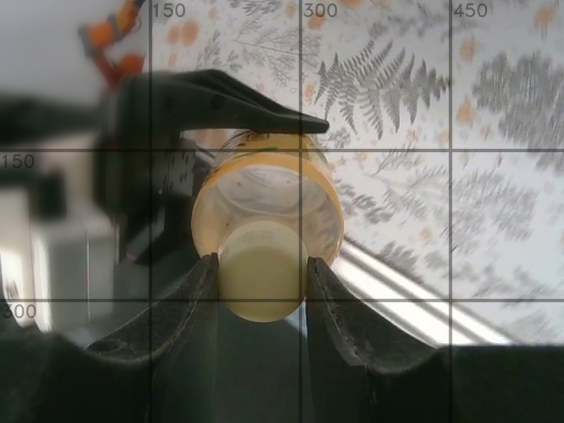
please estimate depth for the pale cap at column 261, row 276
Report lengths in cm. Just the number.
13.8

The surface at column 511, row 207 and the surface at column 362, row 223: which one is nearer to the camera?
surface at column 511, row 207

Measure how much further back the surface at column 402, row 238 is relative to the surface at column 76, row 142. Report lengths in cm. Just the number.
27.8

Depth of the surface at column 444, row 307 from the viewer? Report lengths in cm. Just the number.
42.6

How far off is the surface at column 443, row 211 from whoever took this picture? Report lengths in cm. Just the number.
42.3

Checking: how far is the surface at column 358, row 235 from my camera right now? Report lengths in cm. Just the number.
48.2

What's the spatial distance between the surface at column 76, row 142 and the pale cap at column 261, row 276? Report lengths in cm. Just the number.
9.6

